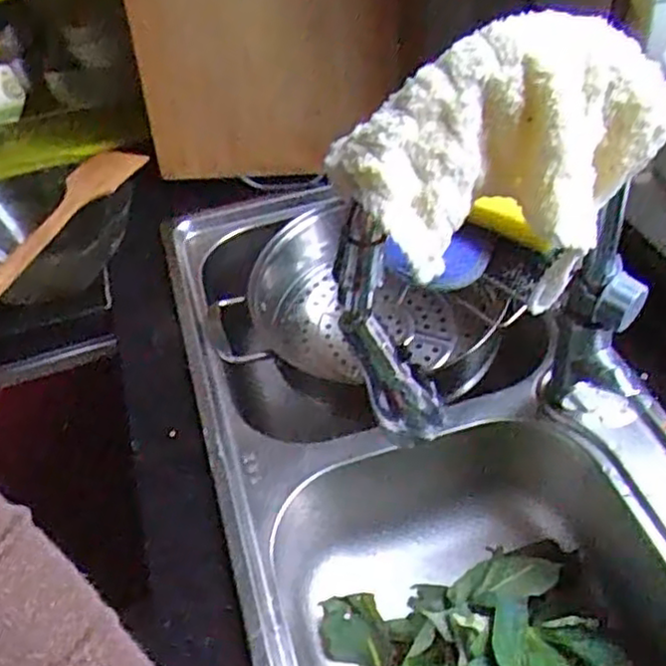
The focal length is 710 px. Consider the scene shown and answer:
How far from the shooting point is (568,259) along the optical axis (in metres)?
0.455

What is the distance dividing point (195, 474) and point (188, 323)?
0.186 meters

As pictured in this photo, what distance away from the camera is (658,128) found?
0.414 metres

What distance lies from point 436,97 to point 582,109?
3.71 inches

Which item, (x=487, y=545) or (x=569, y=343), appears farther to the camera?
(x=487, y=545)

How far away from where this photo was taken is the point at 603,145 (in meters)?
0.411

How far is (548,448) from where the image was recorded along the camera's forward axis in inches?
25.26

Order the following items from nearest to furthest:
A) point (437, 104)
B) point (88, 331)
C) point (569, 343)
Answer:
point (437, 104) → point (569, 343) → point (88, 331)

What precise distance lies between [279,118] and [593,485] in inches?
21.91

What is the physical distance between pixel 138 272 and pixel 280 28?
0.304 metres

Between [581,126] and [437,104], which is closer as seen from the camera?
[437,104]

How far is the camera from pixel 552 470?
0.649 meters

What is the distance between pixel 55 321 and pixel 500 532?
0.522m

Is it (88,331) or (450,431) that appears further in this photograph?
(88,331)

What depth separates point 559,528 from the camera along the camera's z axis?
668 mm

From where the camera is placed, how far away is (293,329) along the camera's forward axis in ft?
2.743

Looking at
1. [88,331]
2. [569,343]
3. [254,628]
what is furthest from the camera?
[88,331]

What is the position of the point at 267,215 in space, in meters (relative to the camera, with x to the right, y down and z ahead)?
(-0.079, -0.141, 0.858)

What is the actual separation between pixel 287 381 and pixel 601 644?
0.388m

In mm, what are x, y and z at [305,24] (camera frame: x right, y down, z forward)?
(-28, -307, 711)

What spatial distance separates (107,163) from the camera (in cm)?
82.7

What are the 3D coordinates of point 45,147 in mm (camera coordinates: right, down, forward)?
(-345, -222, 859)

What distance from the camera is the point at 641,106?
0.406 m
